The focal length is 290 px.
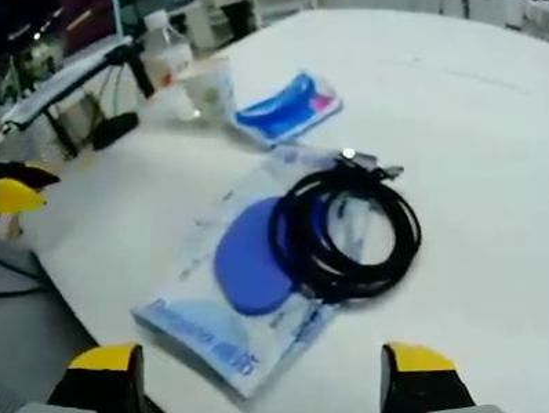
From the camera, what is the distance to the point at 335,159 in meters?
0.25

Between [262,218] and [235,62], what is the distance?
0.50 m

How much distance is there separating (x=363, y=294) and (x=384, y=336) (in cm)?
3.0

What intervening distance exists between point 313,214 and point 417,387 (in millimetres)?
157

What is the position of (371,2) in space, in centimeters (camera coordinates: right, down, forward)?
(91.4, -185.2, 207.7)

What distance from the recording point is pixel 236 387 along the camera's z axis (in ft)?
0.45

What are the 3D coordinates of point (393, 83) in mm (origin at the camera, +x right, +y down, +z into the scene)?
(179, -182, 383)

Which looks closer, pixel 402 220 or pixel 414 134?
pixel 402 220

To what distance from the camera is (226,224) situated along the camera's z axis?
9.48 inches

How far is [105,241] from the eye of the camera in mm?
274

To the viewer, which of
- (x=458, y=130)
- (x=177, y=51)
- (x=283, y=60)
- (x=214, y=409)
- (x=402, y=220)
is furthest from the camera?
(x=283, y=60)

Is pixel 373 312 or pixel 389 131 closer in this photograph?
pixel 373 312

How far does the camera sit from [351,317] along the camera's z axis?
174mm

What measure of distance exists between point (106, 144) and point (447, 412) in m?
0.54

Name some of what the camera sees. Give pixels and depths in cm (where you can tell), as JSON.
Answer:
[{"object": "white table", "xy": [515, 142]}, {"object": "water bottle", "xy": [163, 49]}, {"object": "blue snack pouch", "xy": [283, 109], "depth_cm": 34.3}, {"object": "coiled black cable", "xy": [346, 231]}, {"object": "clear plastic packet", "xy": [242, 347]}, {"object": "paper cup", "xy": [210, 84], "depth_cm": 34.8}]

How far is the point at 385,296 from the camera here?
17.8cm

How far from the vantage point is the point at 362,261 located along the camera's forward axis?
19.9 centimetres

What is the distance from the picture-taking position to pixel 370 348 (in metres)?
0.16
